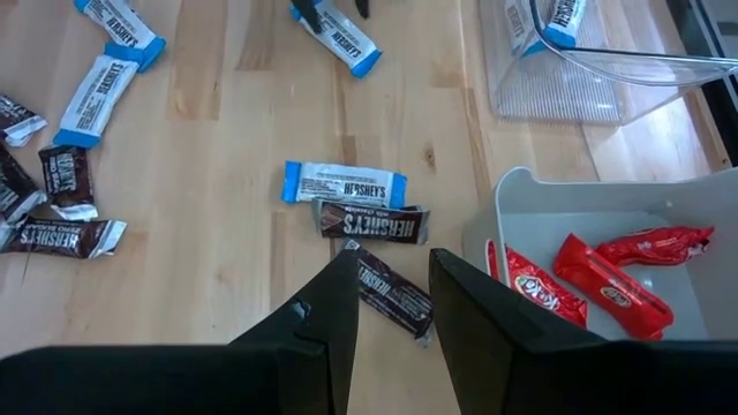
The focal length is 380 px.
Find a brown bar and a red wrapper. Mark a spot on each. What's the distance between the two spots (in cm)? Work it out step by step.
Brown bar: at (344, 219), depth ≈ 27.2 cm
Red wrapper: at (641, 312), depth ≈ 25.6 cm
Difference in the image plane ≈ 21.6 cm
Depth difference = 27.2 − 25.6 = 1.6 cm
Total distance = √(difference in the image plane² + depth difference²) = √(21.6² + 1.6²) = 21.7 cm
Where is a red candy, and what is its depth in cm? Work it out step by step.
Pixel: (664, 246)
Opposite edges: (597, 247), (707, 245)
Apparent span = √((707 − 597)² + (247 − 245)²) = 110 px
Actual span ≈ 8.0 cm
Depth = focal length × actual span ÷ apparent span = 380 × 8.0 ÷ 110 = 27.6 cm
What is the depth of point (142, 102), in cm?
30.4
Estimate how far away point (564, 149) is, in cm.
32.4
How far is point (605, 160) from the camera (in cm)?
32.4
